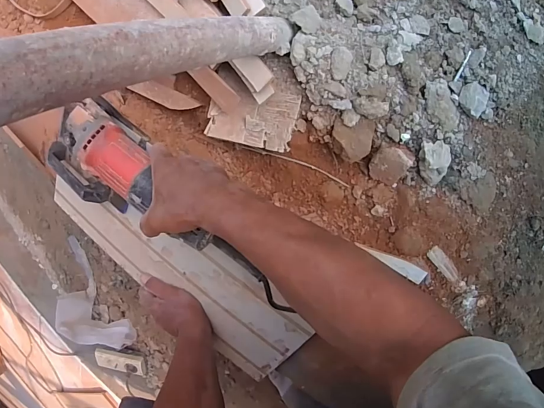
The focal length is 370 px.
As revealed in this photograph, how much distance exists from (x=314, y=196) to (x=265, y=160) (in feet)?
0.284

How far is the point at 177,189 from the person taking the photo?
1.100 feet

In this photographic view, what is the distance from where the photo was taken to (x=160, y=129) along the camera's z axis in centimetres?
57.1

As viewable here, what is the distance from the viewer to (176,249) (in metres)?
0.504

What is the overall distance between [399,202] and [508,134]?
16.9cm

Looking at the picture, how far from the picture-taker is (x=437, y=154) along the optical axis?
39.6cm

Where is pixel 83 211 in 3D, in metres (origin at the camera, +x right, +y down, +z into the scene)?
(-0.327, 0.018, 0.583)

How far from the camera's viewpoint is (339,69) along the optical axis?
0.391 m

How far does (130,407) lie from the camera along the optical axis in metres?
0.404

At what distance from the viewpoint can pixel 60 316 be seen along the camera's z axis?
0.798 metres

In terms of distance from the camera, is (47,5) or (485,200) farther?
(47,5)

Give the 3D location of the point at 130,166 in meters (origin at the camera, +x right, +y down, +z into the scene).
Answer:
(-0.157, -0.041, 0.385)

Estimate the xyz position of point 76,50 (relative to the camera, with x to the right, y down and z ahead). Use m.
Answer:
(-0.091, -0.074, 0.145)

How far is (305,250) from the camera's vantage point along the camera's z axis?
0.919 feet

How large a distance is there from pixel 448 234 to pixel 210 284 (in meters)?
0.336

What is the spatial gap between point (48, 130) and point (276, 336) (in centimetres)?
52.0

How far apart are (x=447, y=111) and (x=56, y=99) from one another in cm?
40.0

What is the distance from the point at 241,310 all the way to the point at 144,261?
176 mm

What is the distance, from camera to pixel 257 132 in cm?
45.4
